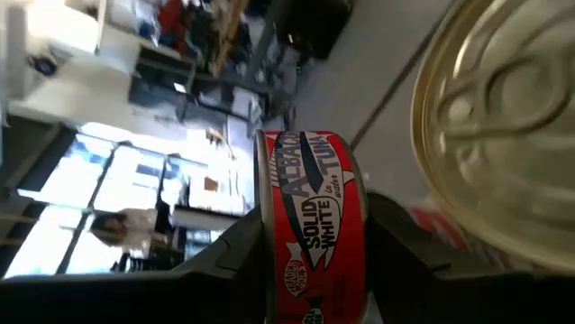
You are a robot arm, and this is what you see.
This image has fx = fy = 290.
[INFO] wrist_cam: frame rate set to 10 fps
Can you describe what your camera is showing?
A red tin of solid white albacore tuna is at my dark gripper, with the metal lid of another can close by on the right and a cluttered, bright-windowed room tilted in the background.
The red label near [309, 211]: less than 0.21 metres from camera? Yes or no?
yes
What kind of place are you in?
I'm in a cluttered indoor room with large bright windows, beside a pale surface.
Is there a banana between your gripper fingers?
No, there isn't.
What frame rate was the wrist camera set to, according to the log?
10 fps
